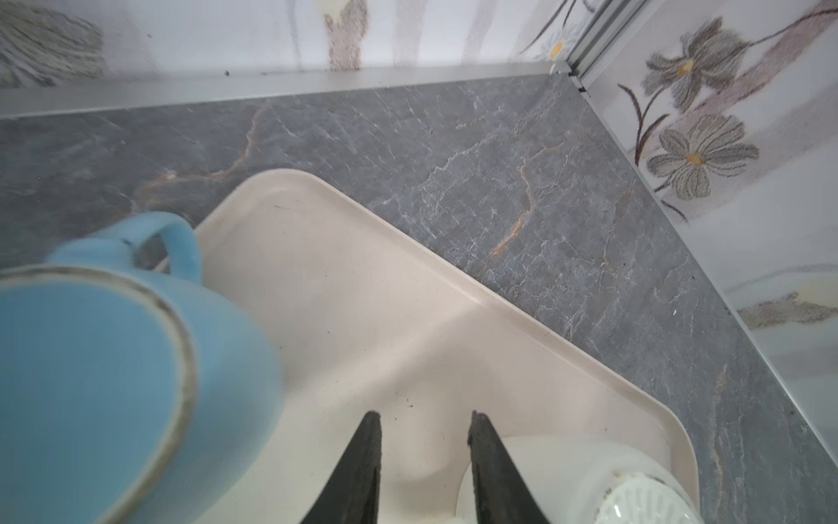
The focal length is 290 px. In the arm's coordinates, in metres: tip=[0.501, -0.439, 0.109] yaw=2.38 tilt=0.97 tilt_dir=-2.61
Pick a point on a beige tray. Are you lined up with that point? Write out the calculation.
Beige tray: at (397, 339)
Going straight down, the gripper lands at: (368, 417)
Offset right in the picture ≈ 0.015 m
Offset up in the picture ≈ 0.042 m
Picture right, in the arm's axes = (cos(yaw), sin(yaw)) = (cos(2.38), sin(2.38)) = (-0.724, 0.690)
Picture up, in the arm's axes = (-sin(yaw), cos(yaw)) = (-0.690, -0.724)
Move = offset right × picture right + offset up × picture up = 0.015 × (-0.724, 0.690) + 0.042 × (-0.690, -0.724) = (-0.040, -0.020) m
Target = tip + move = (0.501, -0.439) + (-0.040, -0.020) = (0.461, -0.459) m
Distance to move = √((-0.040)² + (-0.020)²) = 0.045 m
Lined up (within 0.02 m)? 0.045 ≥ 0.02, so no
